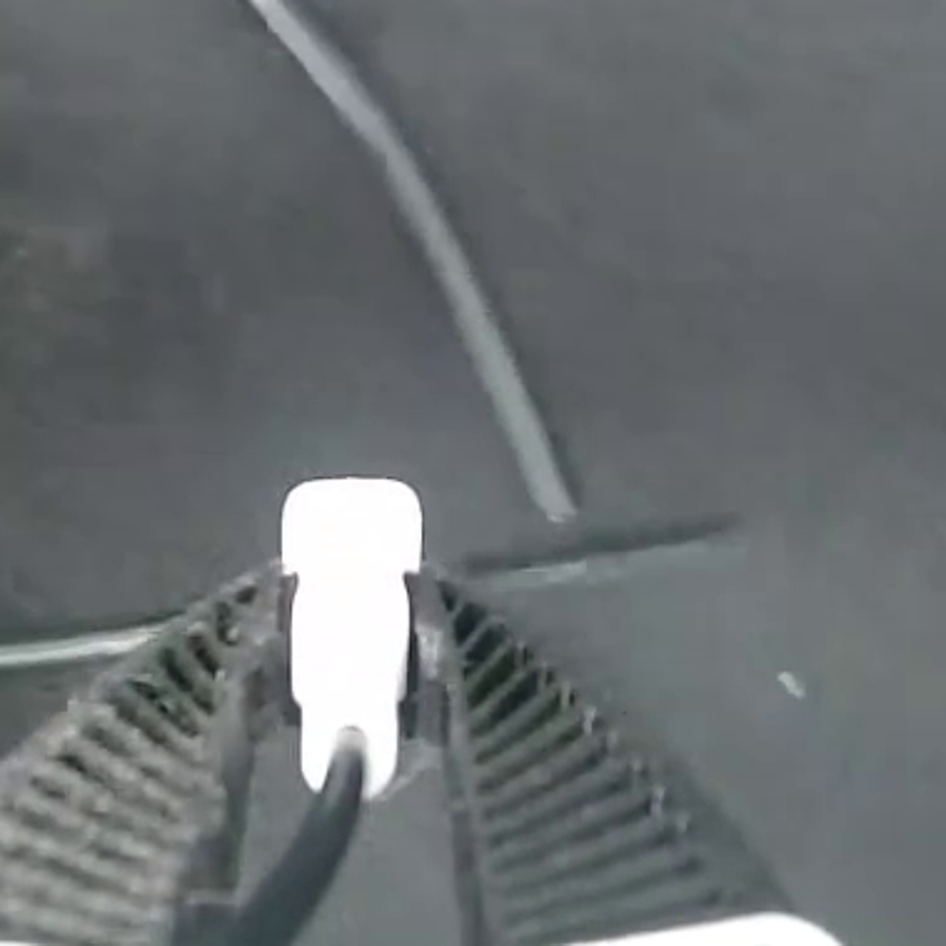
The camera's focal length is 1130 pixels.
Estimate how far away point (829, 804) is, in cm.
19.4
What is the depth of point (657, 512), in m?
0.181
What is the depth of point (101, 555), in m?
0.184
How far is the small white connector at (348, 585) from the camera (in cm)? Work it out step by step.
Real size ≈ 3.0 cm
Edge pixels: (338, 743), (355, 479)
Apparent size = √((355 − 338)² + (743 − 479)²) = 265 px
Depth = focal length × real size / apparent size = 1130 × 3.0 / 265 = 12.8 cm
